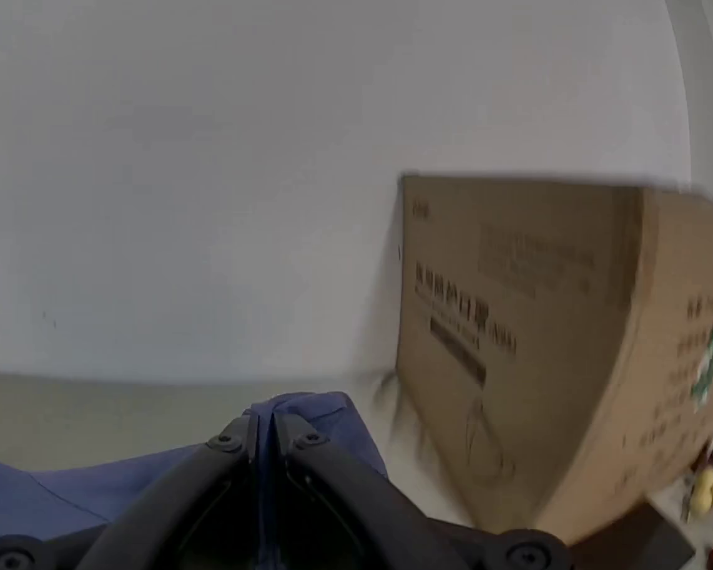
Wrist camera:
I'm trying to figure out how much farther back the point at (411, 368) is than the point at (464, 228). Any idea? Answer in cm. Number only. 26.0
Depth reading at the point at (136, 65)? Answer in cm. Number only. 58.2
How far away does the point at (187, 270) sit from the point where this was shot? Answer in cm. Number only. 74.3
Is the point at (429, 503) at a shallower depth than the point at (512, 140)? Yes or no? Yes
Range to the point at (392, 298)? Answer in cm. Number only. 86.8
